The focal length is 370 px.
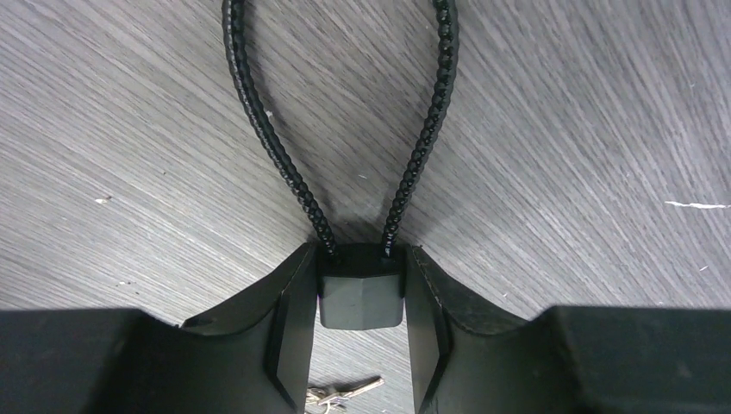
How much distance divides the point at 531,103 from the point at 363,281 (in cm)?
8.2

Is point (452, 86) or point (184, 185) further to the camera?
point (184, 185)

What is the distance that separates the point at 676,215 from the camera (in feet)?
0.468

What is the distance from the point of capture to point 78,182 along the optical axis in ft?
0.421

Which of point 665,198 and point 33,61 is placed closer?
point 33,61

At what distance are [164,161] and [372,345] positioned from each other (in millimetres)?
132

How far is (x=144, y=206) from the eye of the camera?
0.445 feet

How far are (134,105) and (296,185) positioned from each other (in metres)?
0.054

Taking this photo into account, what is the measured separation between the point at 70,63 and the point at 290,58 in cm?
6.2

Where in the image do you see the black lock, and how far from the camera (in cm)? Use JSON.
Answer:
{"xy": [362, 300], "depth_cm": 14.0}

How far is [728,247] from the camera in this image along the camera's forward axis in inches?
6.06

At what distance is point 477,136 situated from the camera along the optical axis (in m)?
0.120

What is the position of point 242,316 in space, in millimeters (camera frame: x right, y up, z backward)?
(-25, -22, -76)

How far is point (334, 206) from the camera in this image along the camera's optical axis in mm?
137

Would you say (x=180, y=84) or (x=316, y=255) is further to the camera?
(x=316, y=255)

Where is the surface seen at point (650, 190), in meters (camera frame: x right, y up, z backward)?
(0.104, 0.006, -0.135)

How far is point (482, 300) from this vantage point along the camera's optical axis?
0.290 ft

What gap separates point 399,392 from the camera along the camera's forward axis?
0.227 metres
